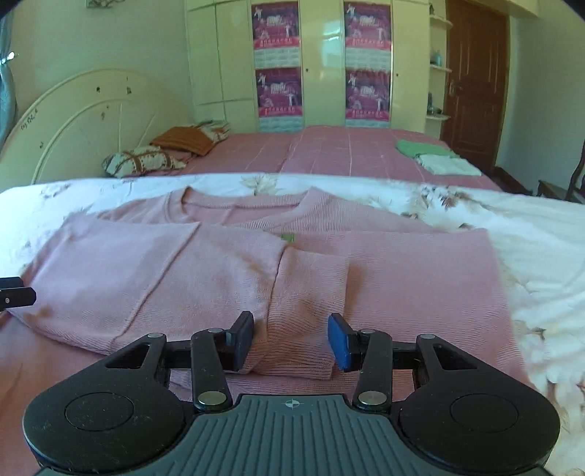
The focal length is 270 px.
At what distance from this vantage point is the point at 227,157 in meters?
1.40

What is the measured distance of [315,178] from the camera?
13.87 inches

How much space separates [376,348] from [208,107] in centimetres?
256.4

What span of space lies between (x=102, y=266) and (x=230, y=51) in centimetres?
234.3

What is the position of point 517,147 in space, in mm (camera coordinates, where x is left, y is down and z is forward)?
(-2478, -1185, 2096)

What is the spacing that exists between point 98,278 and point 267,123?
2291 millimetres

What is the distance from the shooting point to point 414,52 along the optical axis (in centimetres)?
163.2

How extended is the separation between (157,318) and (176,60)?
7.699ft

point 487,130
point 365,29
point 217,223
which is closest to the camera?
point 217,223

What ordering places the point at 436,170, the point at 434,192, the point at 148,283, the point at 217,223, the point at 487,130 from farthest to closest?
the point at 487,130, the point at 436,170, the point at 434,192, the point at 217,223, the point at 148,283

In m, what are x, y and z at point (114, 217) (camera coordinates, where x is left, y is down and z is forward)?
(0.236, -0.049, 0.305)

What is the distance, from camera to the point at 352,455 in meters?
0.04

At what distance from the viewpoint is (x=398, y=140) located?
141.9 cm

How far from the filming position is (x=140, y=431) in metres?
0.04

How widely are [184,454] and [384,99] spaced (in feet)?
8.07

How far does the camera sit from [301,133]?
1.60 metres

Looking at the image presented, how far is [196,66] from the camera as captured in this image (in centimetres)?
186.5

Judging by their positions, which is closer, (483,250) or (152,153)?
(483,250)

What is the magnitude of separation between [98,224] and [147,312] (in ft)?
0.68

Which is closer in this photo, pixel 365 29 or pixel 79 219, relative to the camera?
pixel 79 219

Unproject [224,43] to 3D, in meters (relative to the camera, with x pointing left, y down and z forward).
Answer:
(0.578, -1.767, 1.736)

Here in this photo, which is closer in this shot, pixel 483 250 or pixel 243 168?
pixel 483 250

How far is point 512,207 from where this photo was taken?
29.0 centimetres
